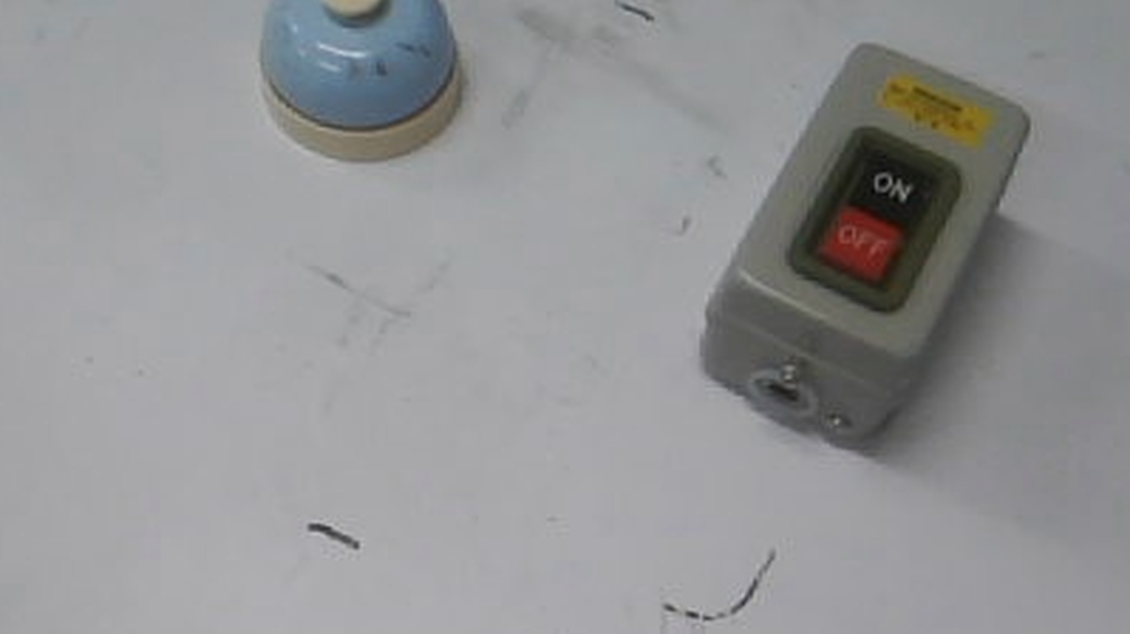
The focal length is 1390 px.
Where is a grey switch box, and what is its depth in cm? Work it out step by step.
Location: (836, 287)
Edge pixels: (775, 418), (939, 69)
Apparent size = sqrt((939 - 775)^2 + (418 - 69)^2) = 386 px
Real size: about 10.8 cm
Distance from the camera = focal length * real size / apparent size = 1390 * 10.8 / 386 = 38.9 cm
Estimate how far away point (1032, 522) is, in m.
0.394
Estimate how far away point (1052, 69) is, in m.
0.467
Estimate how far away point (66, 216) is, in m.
0.419
